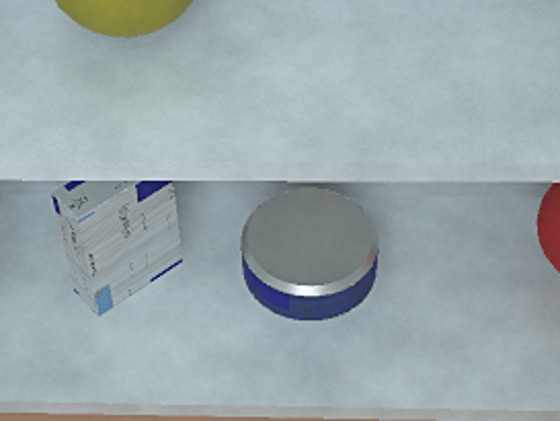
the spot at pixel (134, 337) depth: 751 mm
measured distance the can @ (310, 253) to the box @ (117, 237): 118 mm
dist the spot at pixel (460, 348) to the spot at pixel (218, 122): 252 mm
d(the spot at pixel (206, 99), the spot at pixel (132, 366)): 220 mm
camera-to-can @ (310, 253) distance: 747 mm
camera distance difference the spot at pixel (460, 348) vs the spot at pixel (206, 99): 161 mm
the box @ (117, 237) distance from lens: 724 mm
